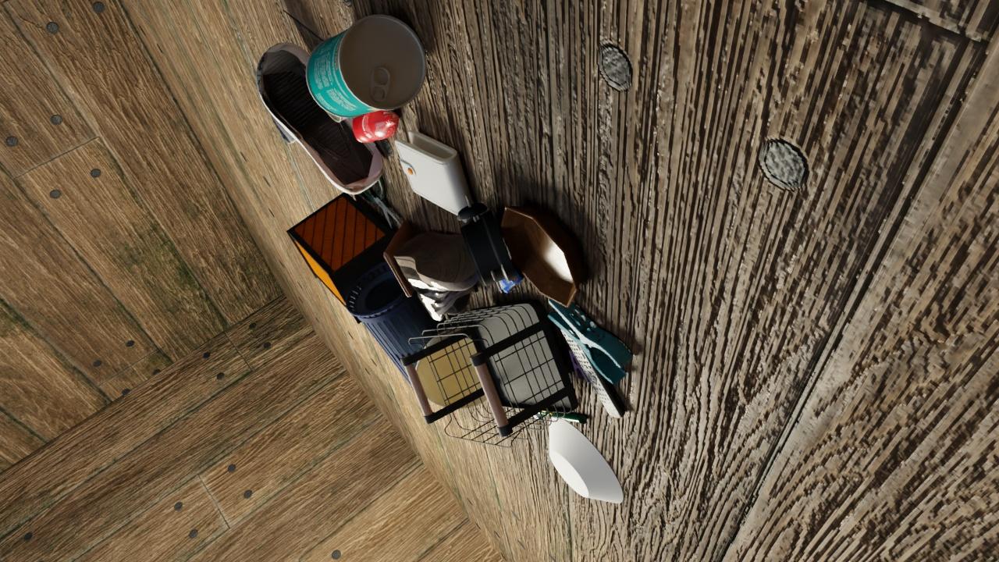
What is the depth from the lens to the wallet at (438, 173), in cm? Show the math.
Edge pixels: (424, 134), (449, 212)
Physical size across the view ~ 10.7 cm
Size in the image = sqrt((449 - 424)**2 + (212 - 134)**2) = 82 px
Focal length ~ 720 px
Depth = focal length * physical size / size in the image = 720 * 10.7 / 82 = 94.0 cm
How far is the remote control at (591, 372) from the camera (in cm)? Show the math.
Edge pixels: (568, 333), (617, 419)
Physical size across the view ~ 12.6 cm
Size in the image = sqrt((617 - 568)**2 + (419 - 333)**2) = 99 px
Depth = focal length * physical size / size in the image = 720 * 12.6 / 99 = 91.6 cm
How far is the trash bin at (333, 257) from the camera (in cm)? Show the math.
Edge pixels: (340, 194), (345, 305)
Physical size across the view ~ 21.1 cm
Size in the image = sqrt((345 - 340)**2 + (305 - 194)**2) = 111 px
Depth = focal length * physical size / size in the image = 720 * 21.1 / 111 = 136.9 cm
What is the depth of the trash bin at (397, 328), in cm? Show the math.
Edge pixels: (360, 276), (420, 349)
Physical size across the view ~ 17.1 cm
Size in the image = sqrt((420 - 360)**2 + (349 - 276)**2) = 94 px
Depth = focal length * physical size / size in the image = 720 * 17.1 / 94 = 131.0 cm
